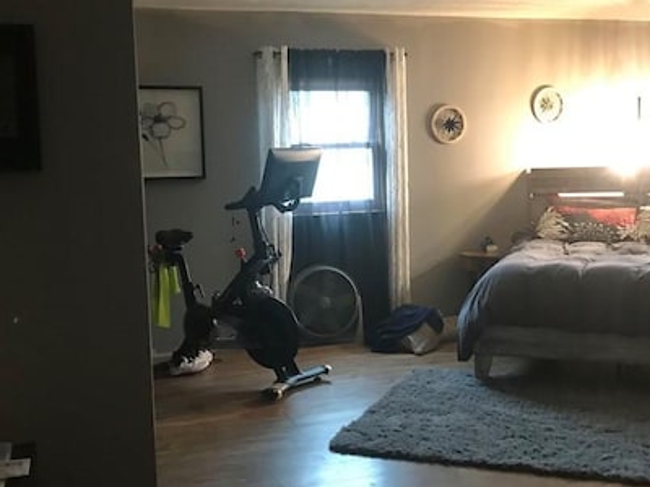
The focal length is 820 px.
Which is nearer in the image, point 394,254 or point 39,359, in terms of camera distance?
point 39,359

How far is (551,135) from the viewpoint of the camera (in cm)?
651

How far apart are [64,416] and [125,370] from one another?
20 centimetres

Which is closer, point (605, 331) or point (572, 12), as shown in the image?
point (605, 331)

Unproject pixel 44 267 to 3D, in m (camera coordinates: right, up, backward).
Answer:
(-0.73, -0.06, -2.13)

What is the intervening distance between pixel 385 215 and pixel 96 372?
13.2 feet

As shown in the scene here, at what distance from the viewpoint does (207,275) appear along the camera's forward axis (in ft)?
18.7

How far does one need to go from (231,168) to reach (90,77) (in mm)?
3599

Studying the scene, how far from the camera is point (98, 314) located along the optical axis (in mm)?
2179

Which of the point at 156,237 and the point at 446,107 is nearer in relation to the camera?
the point at 156,237

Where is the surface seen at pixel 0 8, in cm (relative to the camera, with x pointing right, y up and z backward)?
(-81, 58, -203)

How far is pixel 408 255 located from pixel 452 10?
5.92ft

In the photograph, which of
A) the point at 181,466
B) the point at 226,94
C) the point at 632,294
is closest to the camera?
the point at 181,466

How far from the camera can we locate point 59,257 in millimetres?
2134

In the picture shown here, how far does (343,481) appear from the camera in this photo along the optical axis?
3.35 meters

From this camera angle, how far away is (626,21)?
21.5ft

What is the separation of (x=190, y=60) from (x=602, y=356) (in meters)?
3.22

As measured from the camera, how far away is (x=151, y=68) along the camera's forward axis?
547 cm

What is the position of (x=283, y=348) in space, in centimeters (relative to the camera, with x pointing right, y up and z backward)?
(-24, -60, -469)

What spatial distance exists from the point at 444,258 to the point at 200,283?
190cm

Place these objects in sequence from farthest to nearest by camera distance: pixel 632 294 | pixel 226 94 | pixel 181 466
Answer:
pixel 226 94 > pixel 632 294 > pixel 181 466

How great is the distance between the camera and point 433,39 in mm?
6120

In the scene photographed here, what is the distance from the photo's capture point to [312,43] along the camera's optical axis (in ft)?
19.1
